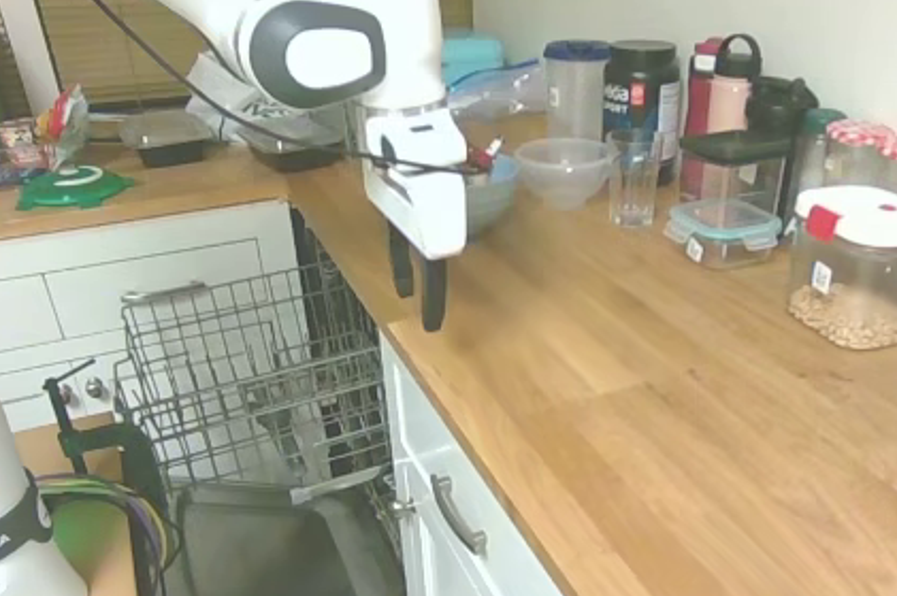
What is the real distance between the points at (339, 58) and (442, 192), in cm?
13.6
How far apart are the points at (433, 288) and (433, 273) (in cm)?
1.8
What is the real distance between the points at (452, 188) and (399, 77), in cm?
10.6
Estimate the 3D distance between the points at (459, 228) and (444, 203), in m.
0.028
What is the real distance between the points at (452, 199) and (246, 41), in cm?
20.7
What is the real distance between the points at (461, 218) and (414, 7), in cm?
18.1
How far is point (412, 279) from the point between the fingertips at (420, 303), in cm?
4.2
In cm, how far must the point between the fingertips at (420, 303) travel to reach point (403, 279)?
4.2
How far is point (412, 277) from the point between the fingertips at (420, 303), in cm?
4.3
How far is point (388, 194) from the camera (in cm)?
81.7
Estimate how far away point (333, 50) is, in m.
0.666
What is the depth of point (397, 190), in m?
0.788
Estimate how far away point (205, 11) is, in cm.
72.1
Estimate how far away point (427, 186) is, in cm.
72.1
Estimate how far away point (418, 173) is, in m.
0.722
